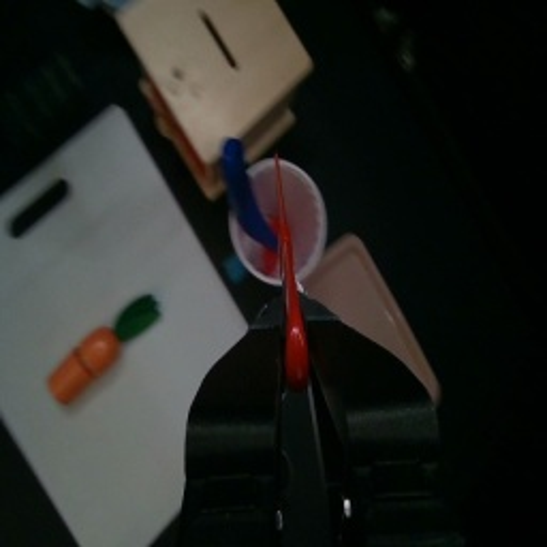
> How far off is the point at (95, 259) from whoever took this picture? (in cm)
Seen from the camera, the point at (95, 259) lies at a depth of 47.4cm.
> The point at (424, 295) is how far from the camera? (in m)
The distance from the camera to the point at (424, 295) is 0.528m.
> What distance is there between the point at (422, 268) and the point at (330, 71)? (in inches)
Straight-line distance, the point at (422, 268) to the point at (330, 71): 11.3in.
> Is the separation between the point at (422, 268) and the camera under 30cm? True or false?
false
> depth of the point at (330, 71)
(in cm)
The depth of the point at (330, 71) is 56.3cm.
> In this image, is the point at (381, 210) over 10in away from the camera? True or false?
true
